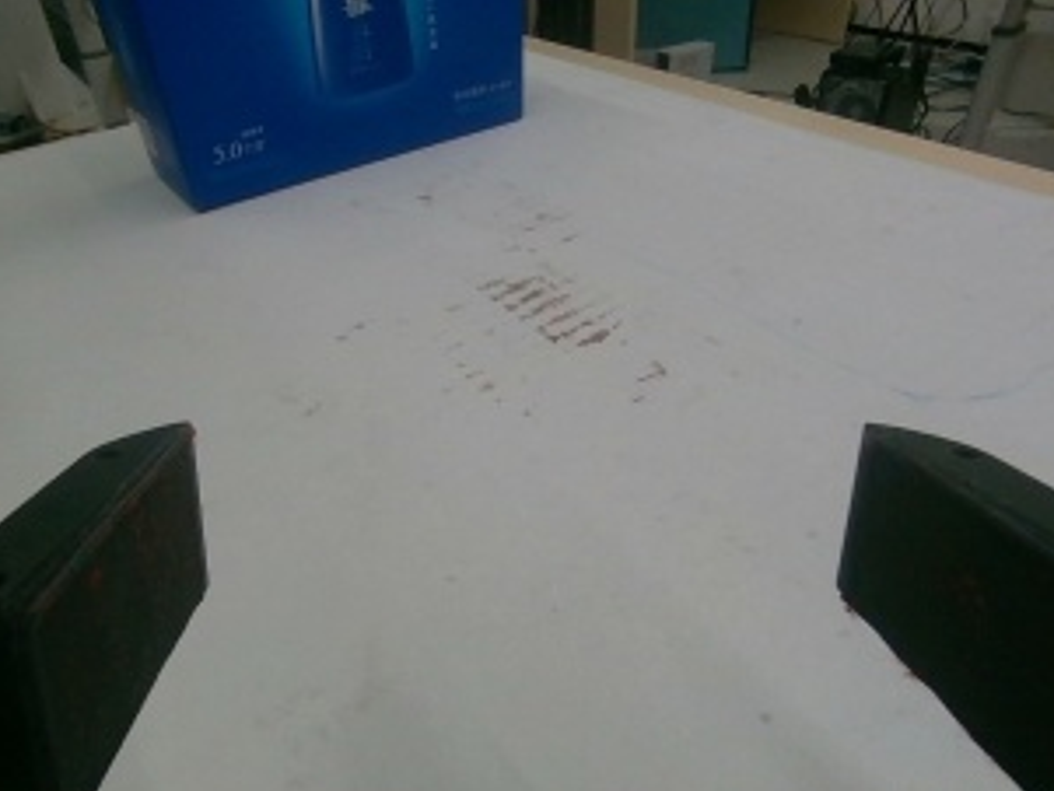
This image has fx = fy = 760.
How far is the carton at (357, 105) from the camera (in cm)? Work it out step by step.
Actual span ≈ 30.1 cm
Opposite edges: (131, 105), (523, 105)
Span in the image = 523 - 131 = 392 px
Depth = focal length · actual span / span in the image = 760 · 30.1 / 392 = 58.4 cm
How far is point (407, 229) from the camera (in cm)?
48.6
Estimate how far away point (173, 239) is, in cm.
51.9
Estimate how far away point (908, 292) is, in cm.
37.5
